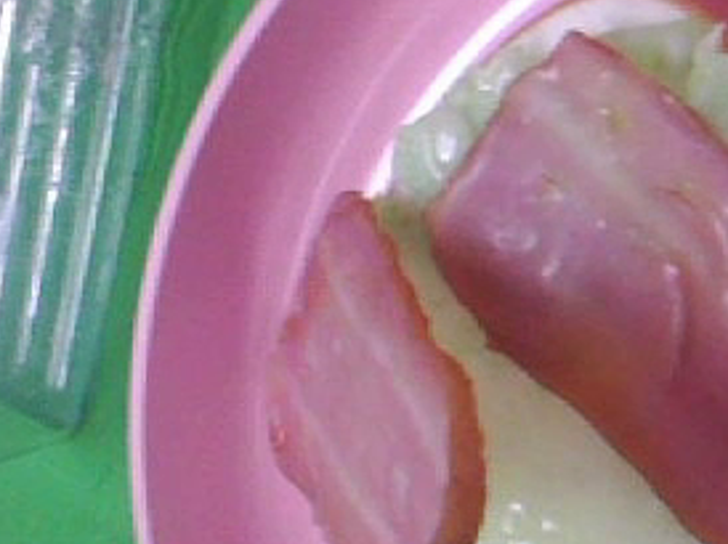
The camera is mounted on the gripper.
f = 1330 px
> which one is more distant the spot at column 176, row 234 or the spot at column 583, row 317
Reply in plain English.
That would be the spot at column 176, row 234.
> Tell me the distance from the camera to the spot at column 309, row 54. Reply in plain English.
The camera is 218 mm from the spot at column 309, row 54.
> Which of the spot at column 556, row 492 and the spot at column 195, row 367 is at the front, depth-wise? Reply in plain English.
The nearer one is the spot at column 556, row 492.
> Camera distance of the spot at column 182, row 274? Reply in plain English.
228 mm, roughly.
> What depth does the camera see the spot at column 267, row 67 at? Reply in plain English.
Close to 217 mm.
